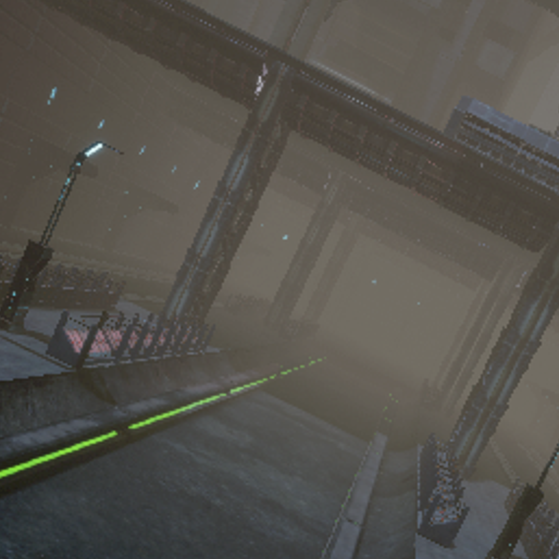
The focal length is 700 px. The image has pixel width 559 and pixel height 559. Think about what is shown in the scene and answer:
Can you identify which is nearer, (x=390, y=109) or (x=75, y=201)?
(x=390, y=109)

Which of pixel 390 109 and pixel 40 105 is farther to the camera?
pixel 40 105

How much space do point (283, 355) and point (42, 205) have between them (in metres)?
16.2

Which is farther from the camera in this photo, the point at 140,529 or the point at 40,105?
the point at 40,105

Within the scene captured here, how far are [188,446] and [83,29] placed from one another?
90.4 feet

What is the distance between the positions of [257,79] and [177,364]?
469 inches

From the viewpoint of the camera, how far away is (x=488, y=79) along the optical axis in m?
55.8

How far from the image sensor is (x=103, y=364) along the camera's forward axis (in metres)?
21.3

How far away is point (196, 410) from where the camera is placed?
80.1 feet

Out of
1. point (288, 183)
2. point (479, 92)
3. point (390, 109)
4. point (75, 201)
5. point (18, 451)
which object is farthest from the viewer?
point (288, 183)

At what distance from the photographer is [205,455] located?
20533mm

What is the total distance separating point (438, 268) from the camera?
207 feet

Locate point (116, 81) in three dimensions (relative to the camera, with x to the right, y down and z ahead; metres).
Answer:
(-8.88, -10.89, 45.83)

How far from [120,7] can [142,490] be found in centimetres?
2170

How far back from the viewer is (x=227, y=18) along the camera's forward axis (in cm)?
5974

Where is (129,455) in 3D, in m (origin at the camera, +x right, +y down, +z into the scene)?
(-3.69, 4.57, 18.08)

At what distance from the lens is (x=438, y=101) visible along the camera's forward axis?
178 feet

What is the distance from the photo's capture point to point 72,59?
4128 centimetres

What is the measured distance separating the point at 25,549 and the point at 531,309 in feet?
71.8

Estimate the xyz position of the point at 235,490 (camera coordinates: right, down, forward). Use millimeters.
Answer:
(-1134, 5776, 18663)

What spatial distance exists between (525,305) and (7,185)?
27.6 metres

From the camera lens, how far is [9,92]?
38230 millimetres

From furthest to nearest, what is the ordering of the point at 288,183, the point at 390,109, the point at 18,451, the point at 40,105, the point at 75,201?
the point at 288,183 → the point at 75,201 → the point at 40,105 → the point at 390,109 → the point at 18,451
